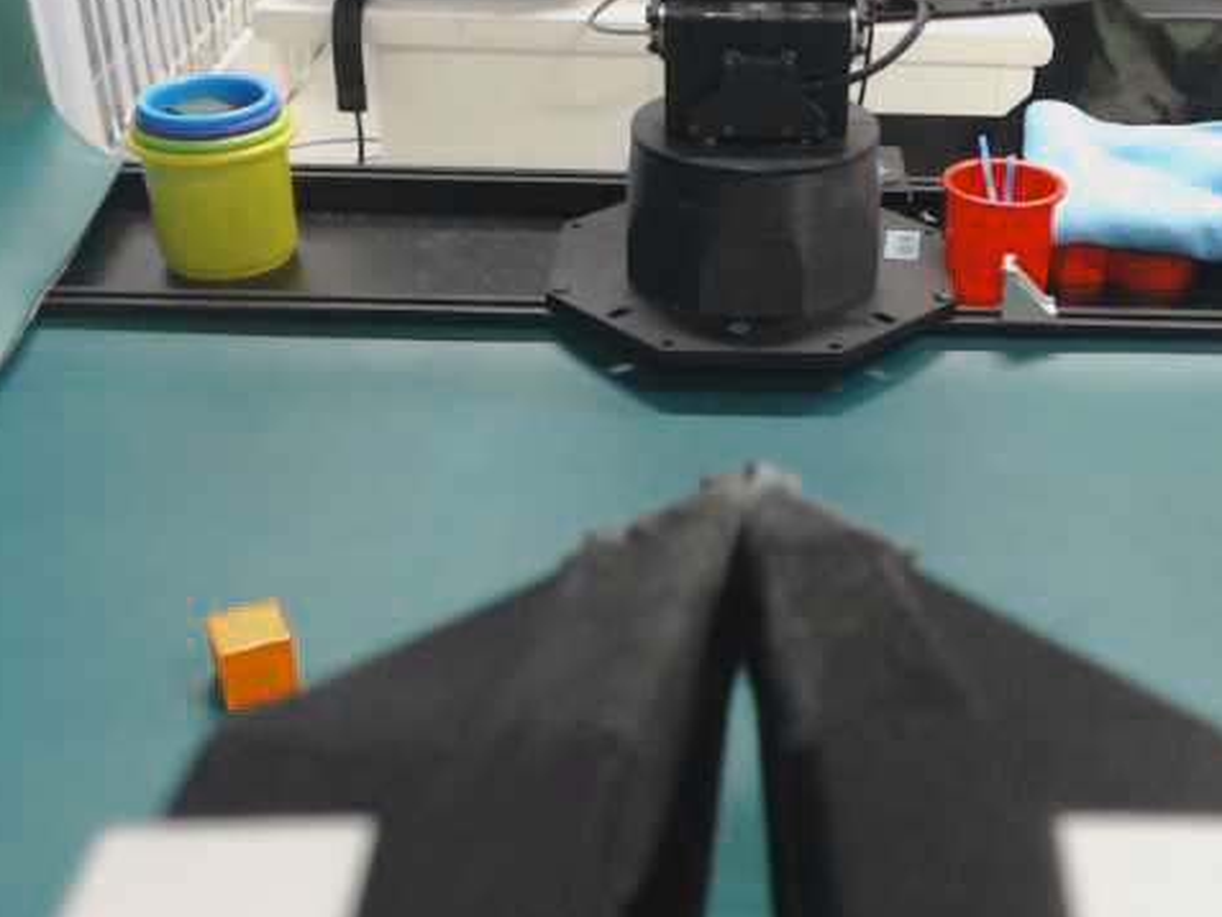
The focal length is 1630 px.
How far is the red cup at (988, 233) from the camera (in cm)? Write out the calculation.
Real size ≈ 5.3 cm
Opposite edges: (944, 233), (1051, 233)
Size in the image = 1051 − 944 = 107 px
Distance = focal length × real size ÷ size in the image = 1630 × 5.3 ÷ 107 = 80.7 cm
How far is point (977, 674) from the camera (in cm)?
7.6
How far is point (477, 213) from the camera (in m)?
0.907
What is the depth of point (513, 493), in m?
0.665
